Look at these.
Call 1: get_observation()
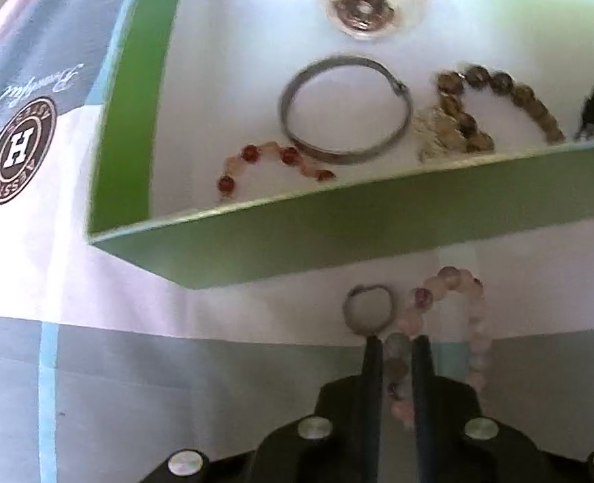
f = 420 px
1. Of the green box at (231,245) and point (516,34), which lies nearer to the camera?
the green box at (231,245)
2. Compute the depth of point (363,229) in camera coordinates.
131 millimetres
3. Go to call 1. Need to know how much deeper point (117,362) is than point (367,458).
110 millimetres
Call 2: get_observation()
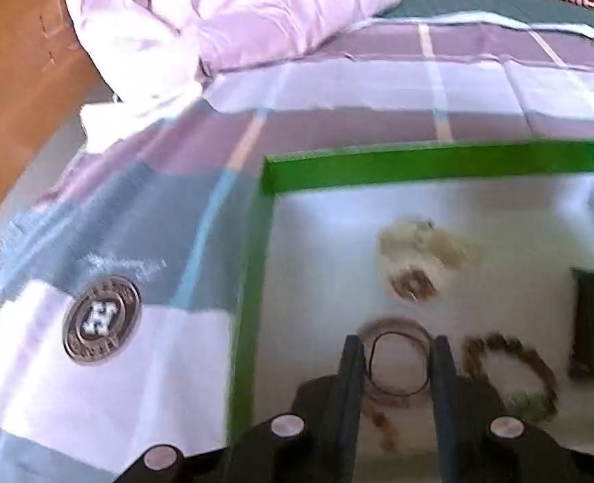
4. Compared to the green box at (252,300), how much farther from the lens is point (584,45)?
296 millimetres
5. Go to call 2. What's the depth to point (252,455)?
70 millimetres
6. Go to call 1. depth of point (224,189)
192 millimetres
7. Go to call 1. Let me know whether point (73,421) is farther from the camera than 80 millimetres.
yes
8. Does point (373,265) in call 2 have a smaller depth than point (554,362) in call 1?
no
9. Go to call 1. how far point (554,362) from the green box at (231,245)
129 millimetres
